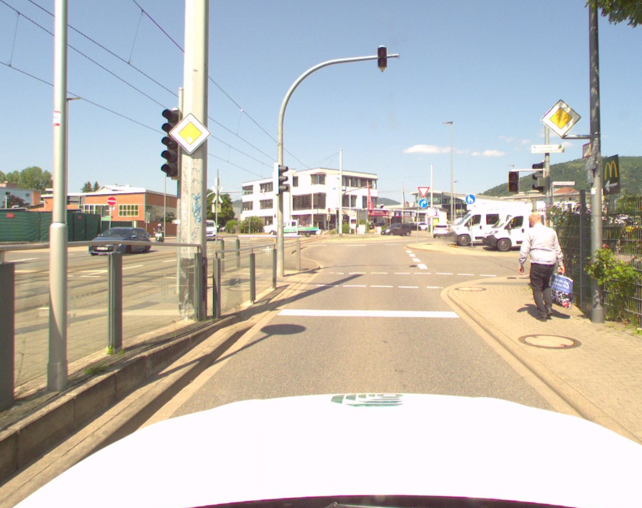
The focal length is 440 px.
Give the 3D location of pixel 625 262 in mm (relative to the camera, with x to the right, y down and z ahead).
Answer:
(4342, 121, 5909)

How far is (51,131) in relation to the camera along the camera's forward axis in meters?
3.30

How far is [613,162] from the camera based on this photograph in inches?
495

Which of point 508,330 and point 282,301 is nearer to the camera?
point 508,330

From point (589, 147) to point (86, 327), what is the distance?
722 centimetres

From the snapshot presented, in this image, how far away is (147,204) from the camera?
57.0m

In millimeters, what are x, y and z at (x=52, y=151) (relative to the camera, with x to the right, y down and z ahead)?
(-1915, -736, 3347)

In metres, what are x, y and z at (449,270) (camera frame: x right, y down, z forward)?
(4.49, 0.55, 14.92)

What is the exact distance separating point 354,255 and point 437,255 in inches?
167

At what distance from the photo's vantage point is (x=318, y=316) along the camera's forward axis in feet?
25.0

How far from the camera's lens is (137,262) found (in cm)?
1667

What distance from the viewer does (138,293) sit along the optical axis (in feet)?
30.2

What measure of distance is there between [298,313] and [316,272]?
6.40m

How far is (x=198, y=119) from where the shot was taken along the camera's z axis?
645 cm

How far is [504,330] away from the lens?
20.1ft

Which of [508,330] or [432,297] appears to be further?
[432,297]

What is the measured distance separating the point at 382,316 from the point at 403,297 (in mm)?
2272

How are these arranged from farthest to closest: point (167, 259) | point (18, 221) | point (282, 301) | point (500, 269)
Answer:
1. point (18, 221)
2. point (167, 259)
3. point (500, 269)
4. point (282, 301)

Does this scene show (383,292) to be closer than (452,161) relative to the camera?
Yes

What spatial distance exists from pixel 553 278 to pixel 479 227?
21065 millimetres

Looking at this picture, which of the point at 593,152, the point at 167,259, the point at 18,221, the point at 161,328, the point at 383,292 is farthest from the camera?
the point at 18,221

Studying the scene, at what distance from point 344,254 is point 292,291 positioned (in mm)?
12816

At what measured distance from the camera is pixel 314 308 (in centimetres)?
819
